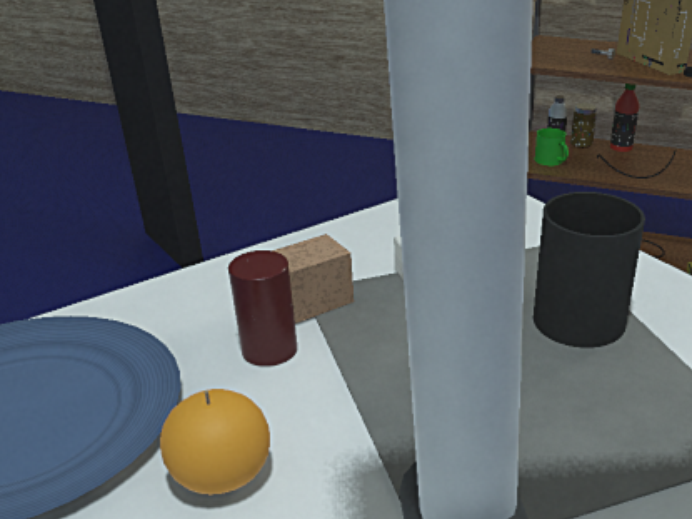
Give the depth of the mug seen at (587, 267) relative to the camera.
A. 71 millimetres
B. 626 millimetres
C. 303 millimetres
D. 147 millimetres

B. 626 millimetres

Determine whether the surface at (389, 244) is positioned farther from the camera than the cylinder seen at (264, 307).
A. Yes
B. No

A. Yes

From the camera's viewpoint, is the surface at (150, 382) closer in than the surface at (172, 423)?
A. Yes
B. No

B. No

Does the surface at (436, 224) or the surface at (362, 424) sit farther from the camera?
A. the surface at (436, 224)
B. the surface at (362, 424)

B. the surface at (362, 424)

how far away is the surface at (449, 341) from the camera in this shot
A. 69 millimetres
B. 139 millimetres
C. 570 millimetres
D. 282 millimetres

D. 282 millimetres

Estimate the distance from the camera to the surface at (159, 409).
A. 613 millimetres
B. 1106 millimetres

A. 613 millimetres

